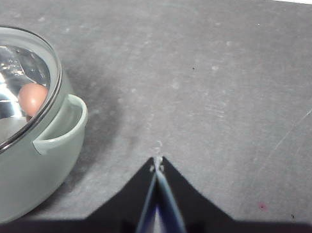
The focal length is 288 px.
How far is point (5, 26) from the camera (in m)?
0.387
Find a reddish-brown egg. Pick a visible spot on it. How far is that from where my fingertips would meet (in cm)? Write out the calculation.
Where the fingertips would meet: pixel (157, 164), depth ≈ 13.4 cm
Reddish-brown egg: pixel (32, 98), depth ≈ 38.9 cm
Forward = object depth − fingertip depth = 38.9 − 13.4 = 25.5 cm
Right of the fingertips ≈ -16.7 cm
Down from the fingertips ≈ -4.0 cm
Straight-line distance = √(forward² + right² + down²) = √(25.5² + (-16.7)² + (-4.0)²) = 30.7 cm
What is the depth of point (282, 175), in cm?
39.3
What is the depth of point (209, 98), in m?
0.491
